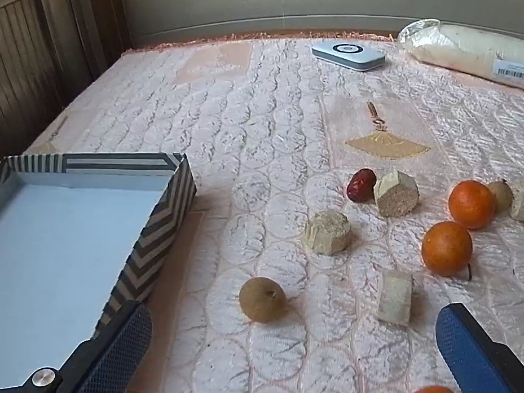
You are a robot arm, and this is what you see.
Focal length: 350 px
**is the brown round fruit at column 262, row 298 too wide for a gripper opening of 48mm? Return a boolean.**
False

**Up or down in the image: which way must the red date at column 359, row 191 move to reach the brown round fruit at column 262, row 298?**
Down.

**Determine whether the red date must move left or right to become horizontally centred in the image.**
Left.

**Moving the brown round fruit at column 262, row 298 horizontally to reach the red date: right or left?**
Right.

